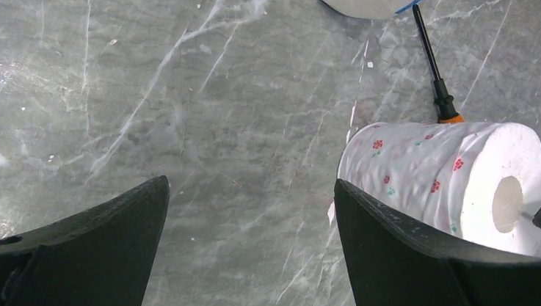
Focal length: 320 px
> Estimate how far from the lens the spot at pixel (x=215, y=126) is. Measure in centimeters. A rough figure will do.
23 centimeters
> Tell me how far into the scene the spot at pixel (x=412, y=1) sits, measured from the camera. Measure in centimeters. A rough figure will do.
21 centimeters
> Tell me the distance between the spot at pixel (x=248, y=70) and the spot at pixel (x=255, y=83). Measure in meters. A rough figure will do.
0.01 meters
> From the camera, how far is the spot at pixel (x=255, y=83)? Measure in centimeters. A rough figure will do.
24 centimeters
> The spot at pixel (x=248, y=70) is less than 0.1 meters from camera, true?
no
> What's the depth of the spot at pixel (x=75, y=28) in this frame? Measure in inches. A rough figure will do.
7 inches
